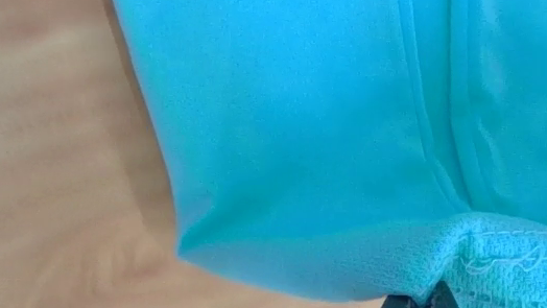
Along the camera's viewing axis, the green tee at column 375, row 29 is 10 inches out.
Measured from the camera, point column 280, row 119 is 10 inches away.
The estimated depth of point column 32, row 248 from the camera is 10 inches.
